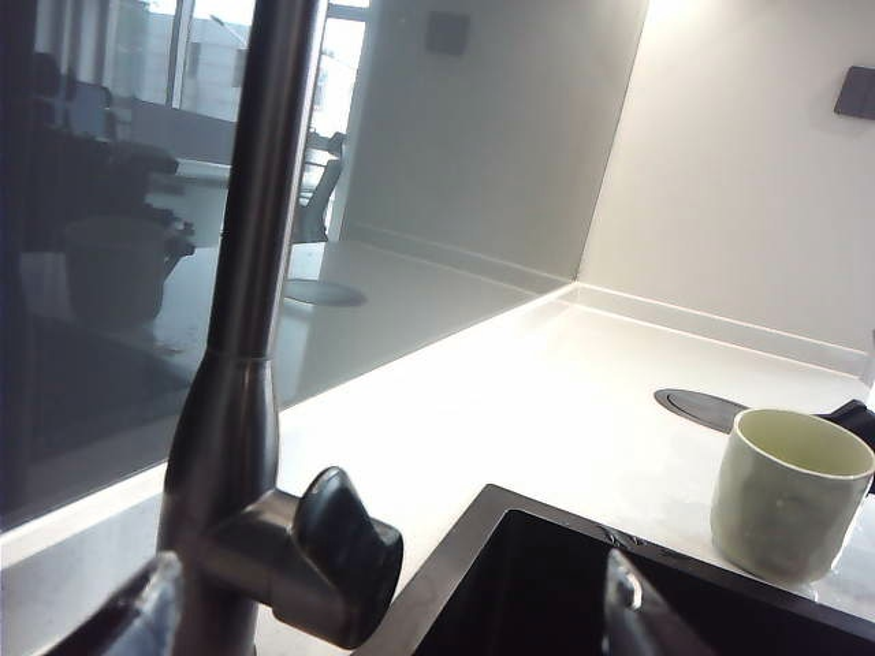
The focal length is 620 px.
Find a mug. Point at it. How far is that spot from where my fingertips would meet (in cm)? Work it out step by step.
Where the fingertips would meet: pixel (388, 578), depth ~ 9.5 cm
Mug: pixel (786, 494), depth ~ 41.1 cm
Forward = object depth - fingertip depth = 41.1 - 9.5 = 31.6 cm
Right of the fingertips ~ 23.1 cm
Down from the fingertips ~ 7.0 cm
Total distance = sqrt(forward**2 + right**2 + down**2) = sqrt(31.6**2 + 23.1**2 + 7.0**2) = 39.8 cm
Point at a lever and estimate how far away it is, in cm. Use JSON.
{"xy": [335, 554], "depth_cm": 17.4}
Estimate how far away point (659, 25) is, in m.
1.227
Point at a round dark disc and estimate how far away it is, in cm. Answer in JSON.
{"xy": [704, 405], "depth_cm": 79.9}
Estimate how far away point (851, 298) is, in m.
1.176
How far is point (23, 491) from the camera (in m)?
0.254
